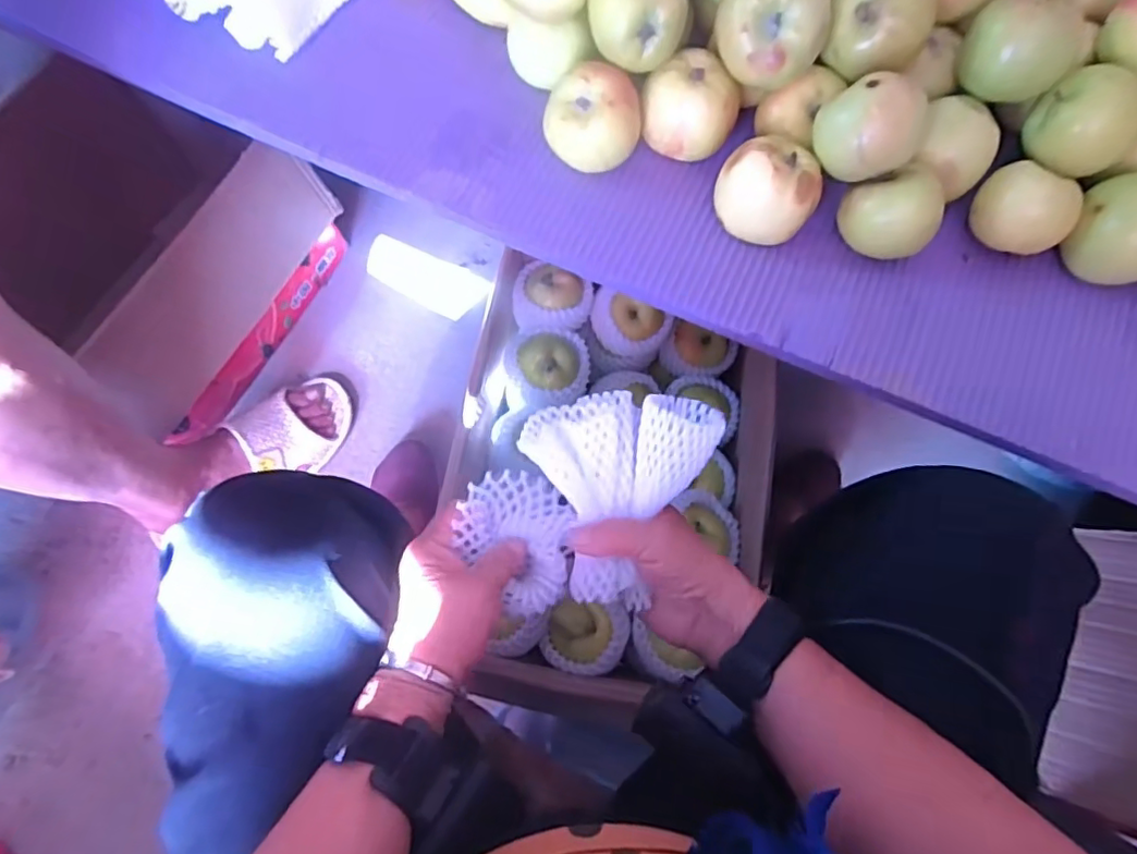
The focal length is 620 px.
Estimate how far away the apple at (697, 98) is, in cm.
42.1
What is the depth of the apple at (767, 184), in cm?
40.4
